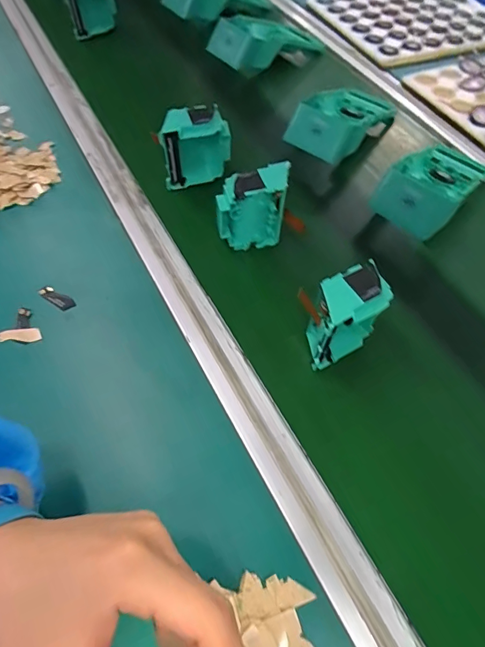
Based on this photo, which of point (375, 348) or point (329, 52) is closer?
point (375, 348)

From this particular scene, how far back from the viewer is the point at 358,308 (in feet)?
1.046

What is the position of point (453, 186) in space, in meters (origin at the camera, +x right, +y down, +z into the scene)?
(0.250, -0.162, 0.486)

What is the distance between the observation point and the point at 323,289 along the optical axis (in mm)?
326

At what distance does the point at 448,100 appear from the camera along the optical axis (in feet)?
1.961

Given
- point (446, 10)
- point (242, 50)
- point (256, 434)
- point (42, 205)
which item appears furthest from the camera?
point (446, 10)

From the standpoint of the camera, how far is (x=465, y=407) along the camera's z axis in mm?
419

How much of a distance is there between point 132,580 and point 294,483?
0.177 m

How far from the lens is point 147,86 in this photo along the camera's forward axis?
841 mm

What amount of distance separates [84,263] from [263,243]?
18.7 cm

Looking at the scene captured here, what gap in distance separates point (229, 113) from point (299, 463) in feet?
1.954

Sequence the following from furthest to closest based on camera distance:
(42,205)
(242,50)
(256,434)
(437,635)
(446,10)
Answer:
1. (446,10)
2. (242,50)
3. (42,205)
4. (437,635)
5. (256,434)

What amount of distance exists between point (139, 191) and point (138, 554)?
0.407 metres

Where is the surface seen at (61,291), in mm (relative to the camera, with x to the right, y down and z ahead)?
(-175, -31, 405)

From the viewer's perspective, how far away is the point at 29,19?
0.674 metres

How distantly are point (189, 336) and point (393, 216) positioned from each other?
25.7 centimetres

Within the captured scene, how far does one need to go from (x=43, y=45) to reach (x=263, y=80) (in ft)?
1.206

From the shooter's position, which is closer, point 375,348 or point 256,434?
point 256,434

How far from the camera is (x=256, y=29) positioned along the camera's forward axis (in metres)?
0.653

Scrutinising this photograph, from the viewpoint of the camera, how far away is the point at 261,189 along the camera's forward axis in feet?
1.277

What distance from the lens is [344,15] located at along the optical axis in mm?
732

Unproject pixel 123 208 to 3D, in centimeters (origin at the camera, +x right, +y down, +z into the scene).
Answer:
(-13.4, -12.9, 47.2)

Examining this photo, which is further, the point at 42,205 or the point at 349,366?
the point at 42,205
